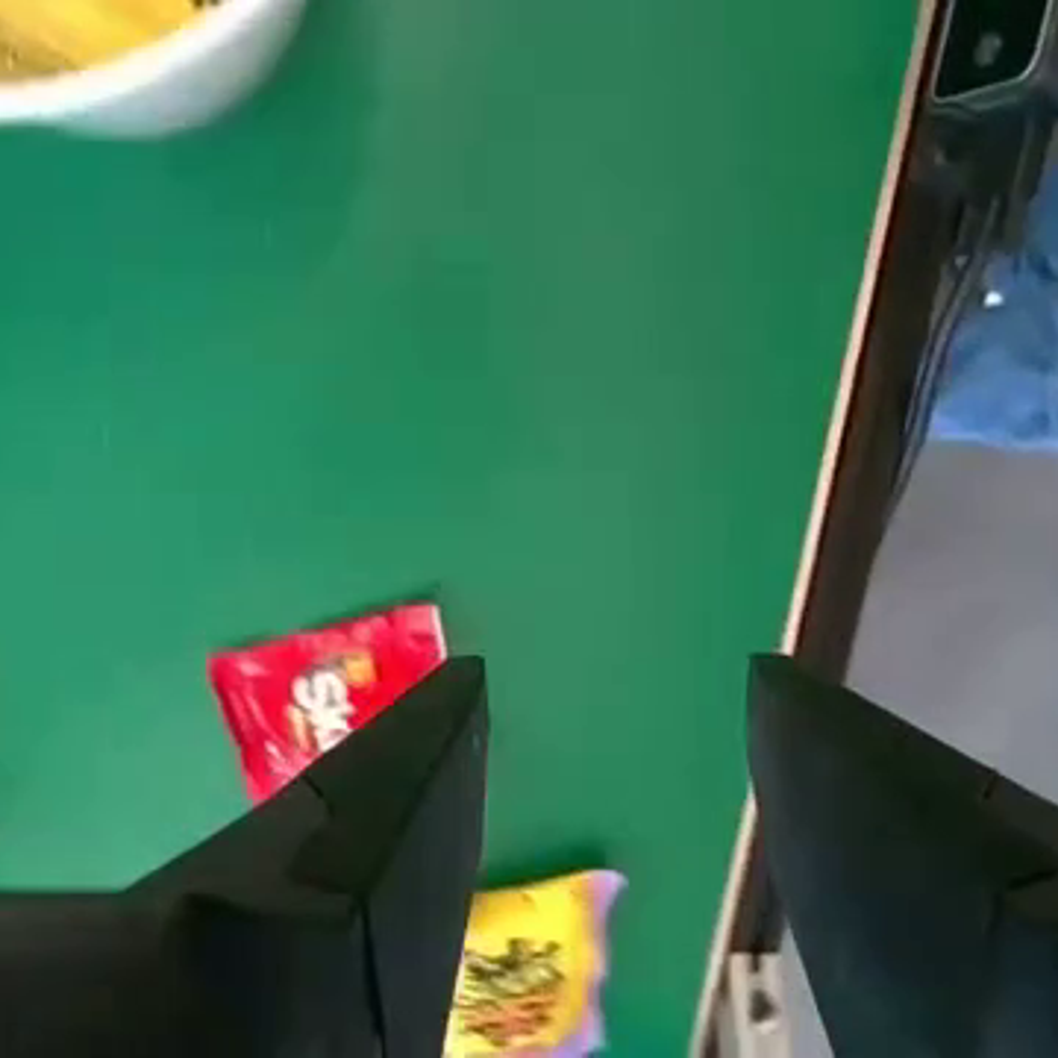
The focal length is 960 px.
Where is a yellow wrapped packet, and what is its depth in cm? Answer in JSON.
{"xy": [533, 965], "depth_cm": 31.2}
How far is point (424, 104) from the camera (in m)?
0.27
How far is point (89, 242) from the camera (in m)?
0.26
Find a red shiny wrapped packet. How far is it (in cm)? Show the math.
Location: (321, 692)
Edges: (228, 730), (445, 654)
Size in the image = sqrt((445 - 228)**2 + (730 - 654)**2) = 230 px
True size ~ 7.1 cm
Distance from the camera = focal length * true size / size in the image = 960 * 7.1 / 230 = 29.6 cm
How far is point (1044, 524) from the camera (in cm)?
124.6
